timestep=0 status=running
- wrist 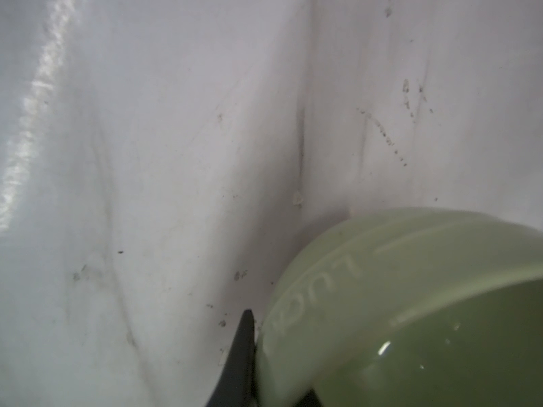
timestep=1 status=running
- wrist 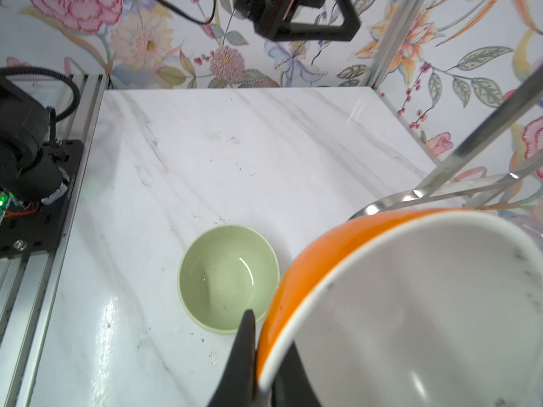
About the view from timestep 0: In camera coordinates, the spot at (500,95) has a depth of 143 millimeters.
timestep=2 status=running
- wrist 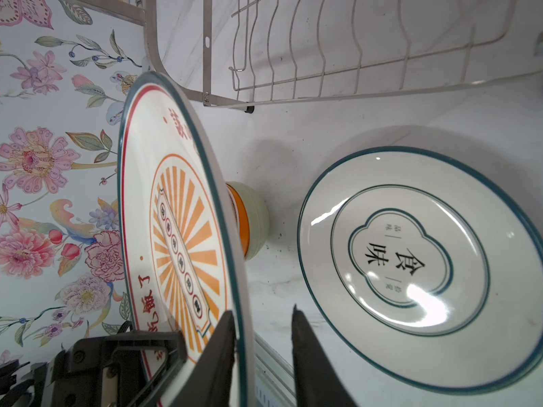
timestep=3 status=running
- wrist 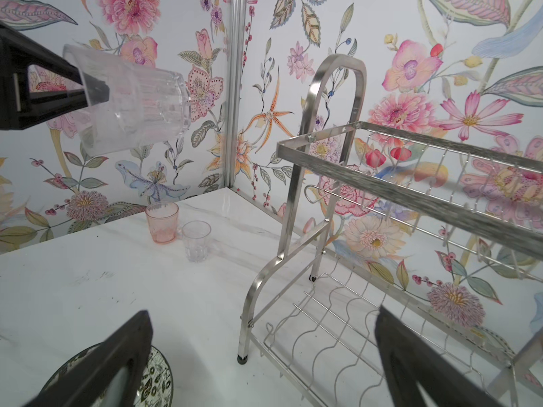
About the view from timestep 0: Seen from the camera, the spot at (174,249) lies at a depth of 101 millimeters.
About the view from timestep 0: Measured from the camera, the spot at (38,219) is 78 millimeters away.
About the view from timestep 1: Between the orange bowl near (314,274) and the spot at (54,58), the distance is 699 millimeters.
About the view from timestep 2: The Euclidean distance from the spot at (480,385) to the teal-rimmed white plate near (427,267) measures 80 millimeters.
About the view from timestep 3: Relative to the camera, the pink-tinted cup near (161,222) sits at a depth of 513 millimeters.
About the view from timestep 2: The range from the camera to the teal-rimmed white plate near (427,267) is 212 millimeters.
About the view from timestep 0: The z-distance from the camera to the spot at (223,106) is 88 millimeters.
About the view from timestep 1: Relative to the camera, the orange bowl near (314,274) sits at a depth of 67 millimeters.
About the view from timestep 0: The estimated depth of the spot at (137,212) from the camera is 90 millimeters.
